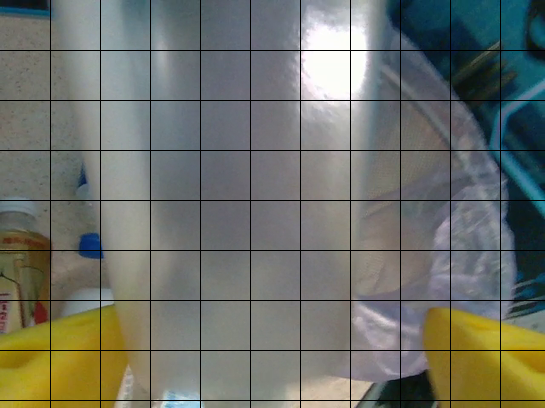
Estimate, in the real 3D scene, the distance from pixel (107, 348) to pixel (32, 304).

Straight-line distance, pixel (107, 348) to pixel (32, 304): 24.6 centimetres.

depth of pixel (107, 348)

From the lens, pixel (107, 348) is about 8.1 centimetres away.

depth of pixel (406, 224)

The depth of pixel (406, 224) is 33.0 centimetres.

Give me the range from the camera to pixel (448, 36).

The camera is separated from pixel (448, 36) by 62.4 centimetres.

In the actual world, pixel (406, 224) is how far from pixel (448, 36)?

The distance of pixel (406, 224) from pixel (448, 36) is about 49.1 centimetres.

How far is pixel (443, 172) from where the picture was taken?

Along the camera's viewing axis, pixel (443, 172) is 31.0 centimetres out.

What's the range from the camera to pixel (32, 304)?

The depth at pixel (32, 304) is 26.7 centimetres.

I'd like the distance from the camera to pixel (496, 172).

The z-distance from the camera to pixel (496, 172) is 28.6 centimetres.

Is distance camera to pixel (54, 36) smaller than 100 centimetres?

Yes

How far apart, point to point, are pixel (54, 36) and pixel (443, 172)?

A straight line from pixel (54, 36) to pixel (443, 172) would be 55.5 centimetres long.

